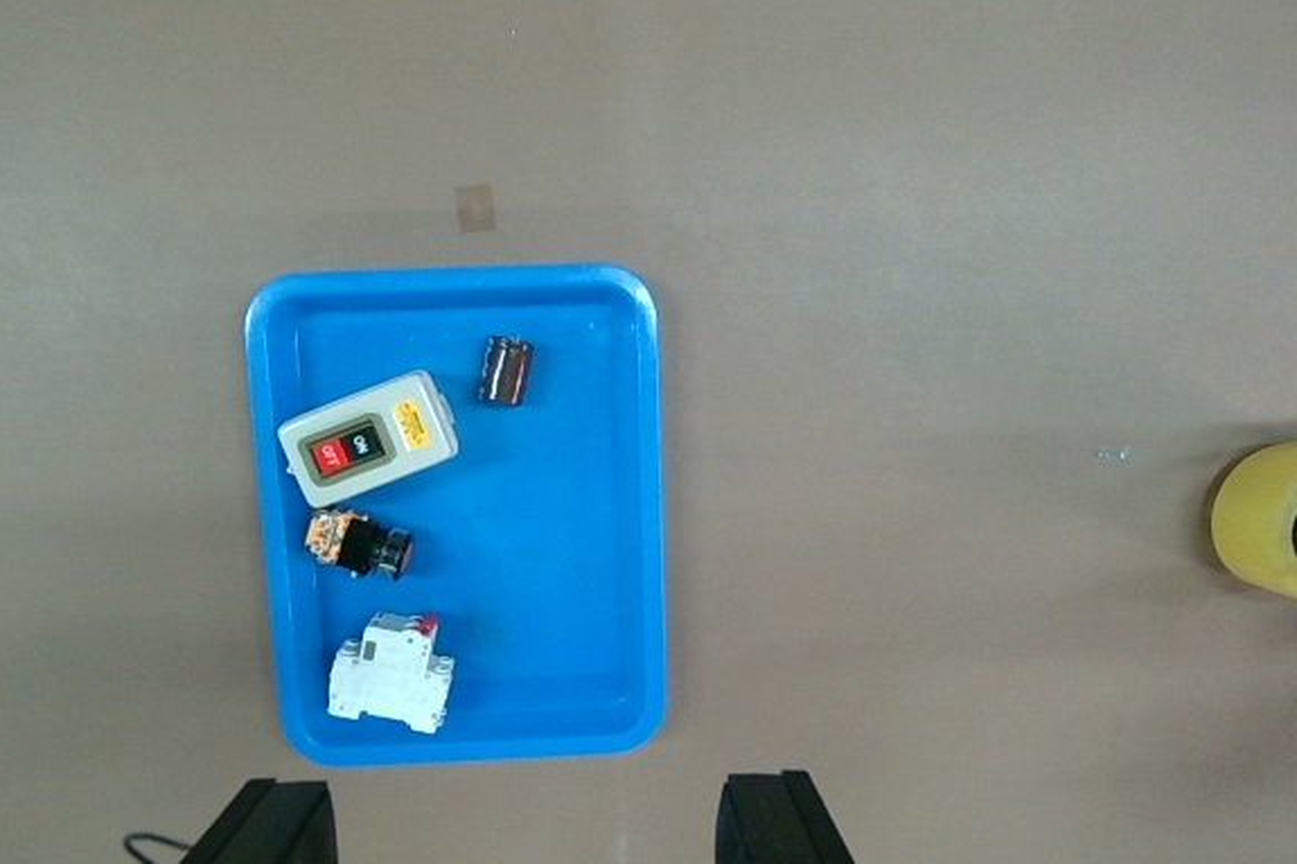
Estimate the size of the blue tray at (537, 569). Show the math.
Actual size ~ 32.8 cm
Edge pixels: (449, 271), (465, 758)
Size in the image = sqrt((465 - 449)**2 + (758 - 271)**2) = 487 px
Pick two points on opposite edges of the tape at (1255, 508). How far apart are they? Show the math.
Actual size ~ 9.2 cm
Edge pixels: (1254, 454), (1254, 583)
Size in the image = 583 - 454 = 129 px
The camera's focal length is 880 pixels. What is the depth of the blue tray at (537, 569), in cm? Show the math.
Depth = focal length * actual size / size in the image = 880 * 32.8 / 487 = 59.3 cm
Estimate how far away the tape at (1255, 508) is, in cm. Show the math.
Depth = focal length * actual size / size in the image = 880 * 9.2 / 129 = 62.8 cm
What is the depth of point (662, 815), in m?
0.653
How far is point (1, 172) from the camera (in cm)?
55.9
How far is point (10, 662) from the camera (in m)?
0.612
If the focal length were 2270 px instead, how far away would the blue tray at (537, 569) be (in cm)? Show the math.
Depth = focal length * actual size / size in the image = 2270 * 32.8 / 487 = 152.9 cm
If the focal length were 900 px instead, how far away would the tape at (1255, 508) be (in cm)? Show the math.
Depth = focal length * actual size / size in the image = 900 * 9.2 / 129 = 64.2 cm
